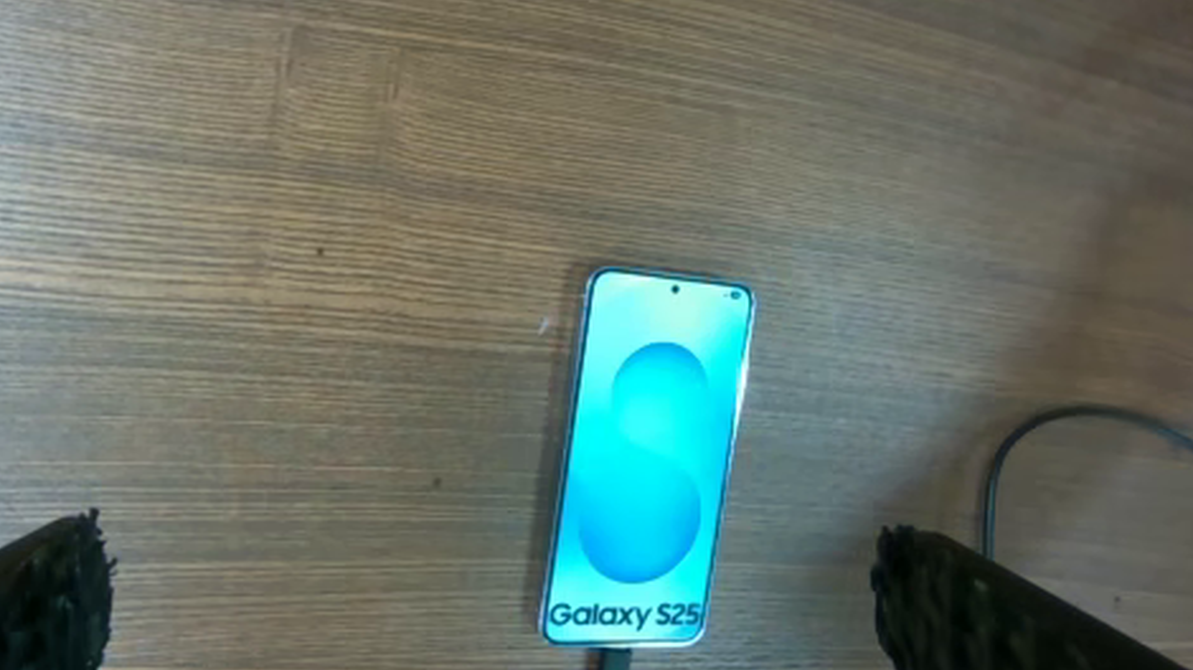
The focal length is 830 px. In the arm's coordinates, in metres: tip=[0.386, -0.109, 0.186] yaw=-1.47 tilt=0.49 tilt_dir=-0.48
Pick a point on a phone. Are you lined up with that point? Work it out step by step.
Phone: pixel (663, 351)
Spot straight below the gripper: (344, 344)
Gap right in the picture ~ 0.118 m
Gap up in the picture ~ -0.005 m
Picture right, in the arm's axes = (cos(yaw), sin(yaw)) = (cos(-1.47), sin(-1.47)) = (0.101, -0.995)
Picture up, in the arm's axes = (-sin(yaw), cos(yaw)) = (0.995, 0.101)
Move = gap right * picture right + gap up * picture up = 0.118 * (0.101, -0.995) + (-0.005) * (0.995, 0.101) = (0.007, -0.118) m
New position = tip + move = (0.386, -0.109) + (0.007, -0.118) = (0.393, -0.227) m
Length of the move = sqrt(0.007**2 + (-0.118)**2) = 0.118 m
Lined up (within 0.02 m)? 0.118 >= 0.02, so no
